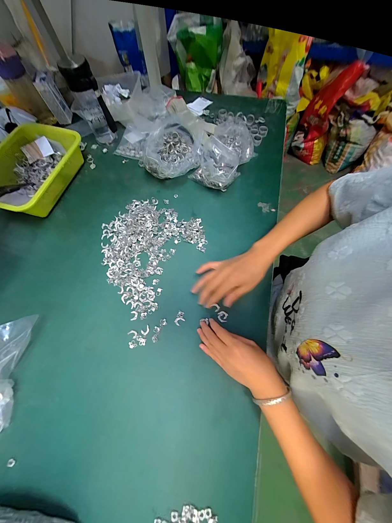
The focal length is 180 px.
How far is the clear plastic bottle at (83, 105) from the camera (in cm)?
49.9
